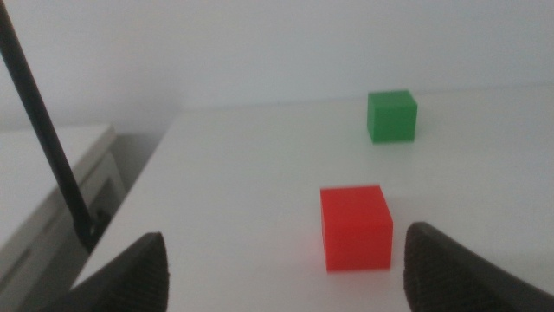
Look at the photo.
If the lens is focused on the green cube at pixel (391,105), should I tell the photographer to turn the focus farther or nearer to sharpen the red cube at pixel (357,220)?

nearer

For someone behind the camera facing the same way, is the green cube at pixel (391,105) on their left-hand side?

no

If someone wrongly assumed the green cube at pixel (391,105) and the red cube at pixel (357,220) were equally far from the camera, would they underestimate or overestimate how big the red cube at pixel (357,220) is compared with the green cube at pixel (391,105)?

overestimate

